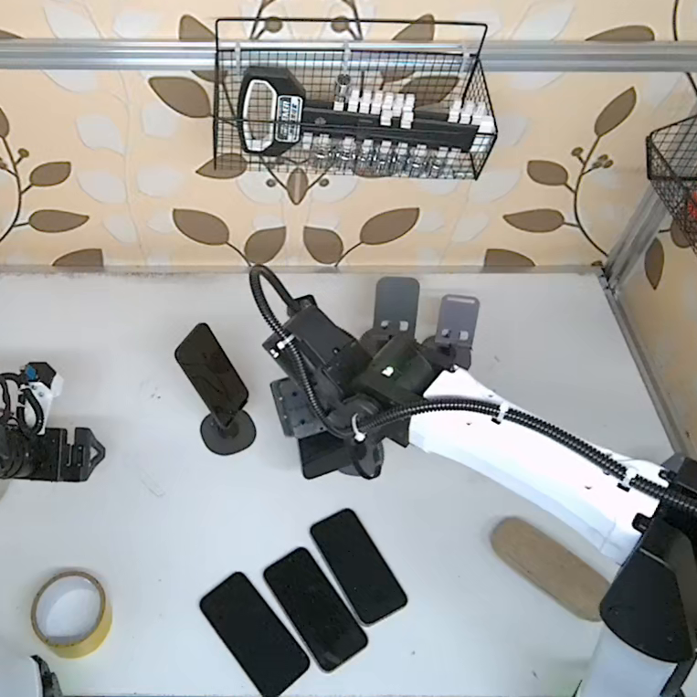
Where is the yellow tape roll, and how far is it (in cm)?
(74, 650), 83.0 cm
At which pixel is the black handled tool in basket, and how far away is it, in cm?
(276, 114), 85.6 cm
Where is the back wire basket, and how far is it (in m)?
(404, 99), 0.825 m
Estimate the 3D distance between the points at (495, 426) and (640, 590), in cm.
14.3
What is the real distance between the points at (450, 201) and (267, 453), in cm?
53.4
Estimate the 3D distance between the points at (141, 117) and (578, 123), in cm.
66.9
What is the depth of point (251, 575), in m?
0.879
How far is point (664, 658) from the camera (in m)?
0.492
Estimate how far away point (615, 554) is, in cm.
47.2
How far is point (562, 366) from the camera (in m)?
1.101
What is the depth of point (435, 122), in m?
0.837
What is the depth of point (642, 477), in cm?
46.8
